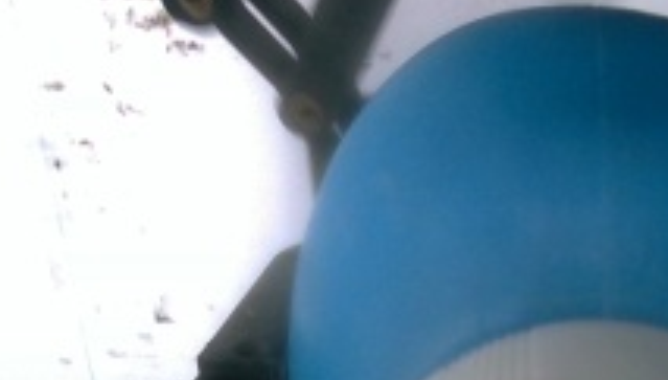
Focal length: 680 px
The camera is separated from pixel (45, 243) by 319 millimetres.
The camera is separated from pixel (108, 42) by 287 millimetres.
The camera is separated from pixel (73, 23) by 289 millimetres.
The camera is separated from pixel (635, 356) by 58 millimetres.
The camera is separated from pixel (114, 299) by 316 millimetres.
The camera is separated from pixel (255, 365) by 89 millimetres.
